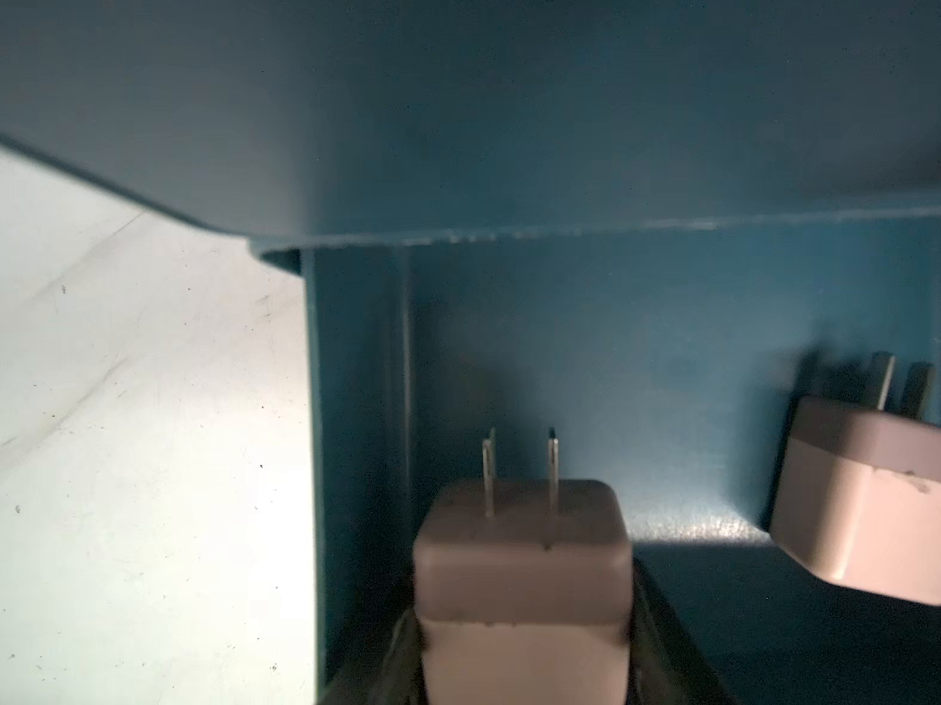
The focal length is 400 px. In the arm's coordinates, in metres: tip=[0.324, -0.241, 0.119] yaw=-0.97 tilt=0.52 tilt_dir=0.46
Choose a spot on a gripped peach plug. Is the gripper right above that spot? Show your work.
Gripped peach plug: at (523, 546)
Going straight down, the gripper lands at: (514, 574)
Gap right in the picture ~ 0.000 m
Gap up in the picture ~ 0.016 m
Picture right, in the arm's axes = (cos(yaw), sin(yaw)) = (cos(-0.97), sin(-0.97)) = (0.565, -0.825)
Picture up, in the arm's axes = (-sin(yaw), cos(yaw)) = (0.825, 0.565)
Move = gap right * picture right + gap up * picture up = 0.000 * (0.565, -0.825) + 0.016 * (0.825, 0.565) = (0.013, 0.009) m
Goal = tip + move = (0.324, -0.241) + (0.013, 0.009) = (0.337, -0.232) m
Distance to move = sqrt(0.013**2 + 0.009**2) = 0.016 m
Lined up (within 0.02 m)? 0.016 < 0.02, so yes
